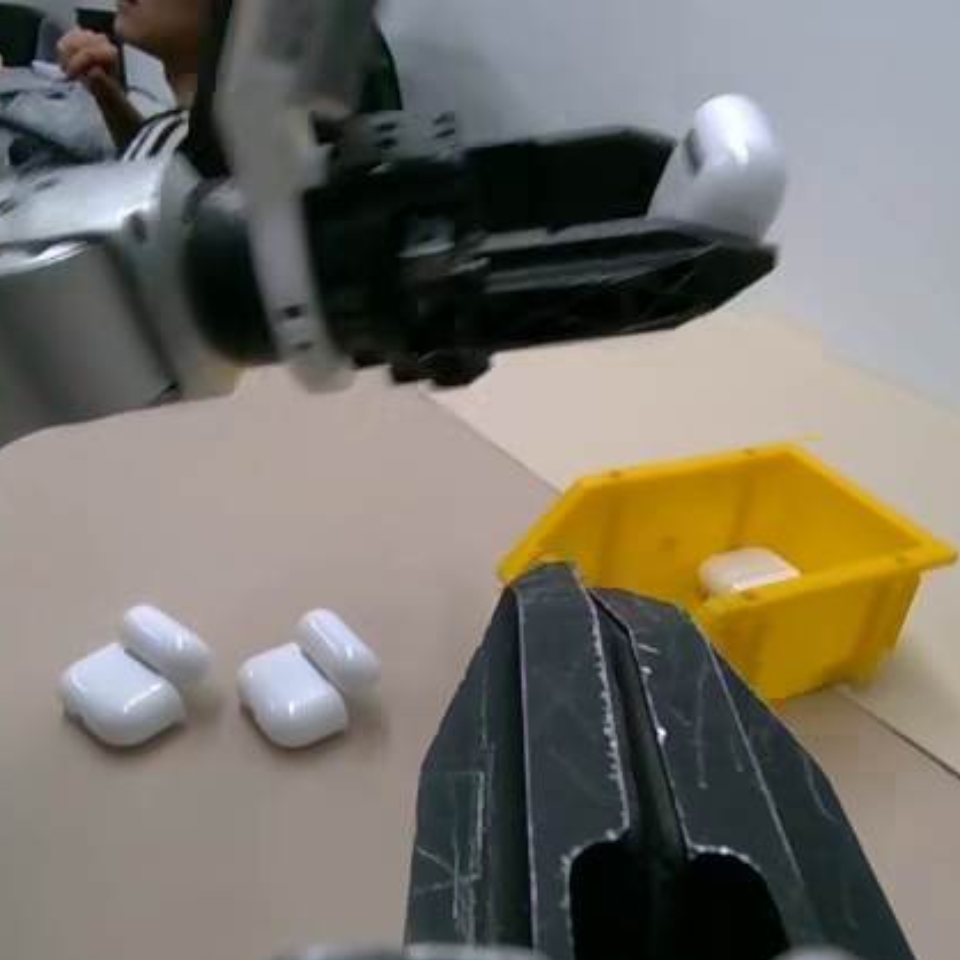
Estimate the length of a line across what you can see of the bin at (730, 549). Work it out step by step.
Physical size ≈ 16.1 cm
Edge pixels: (580, 481), (900, 626)
Apparent size = √((900 - 580)² + (626 - 481)²) = 351 px
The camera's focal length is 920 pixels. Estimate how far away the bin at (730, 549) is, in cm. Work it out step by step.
Depth = focal length · physical size / apparent size = 920 · 16.1 / 351 = 42.2 cm
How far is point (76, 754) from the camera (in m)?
0.36
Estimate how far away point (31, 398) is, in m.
0.23
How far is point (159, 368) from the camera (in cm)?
24.4
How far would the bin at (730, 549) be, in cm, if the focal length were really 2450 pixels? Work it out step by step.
Depth = focal length · physical size / apparent size = 2450 · 16.1 / 351 = 112.4 cm
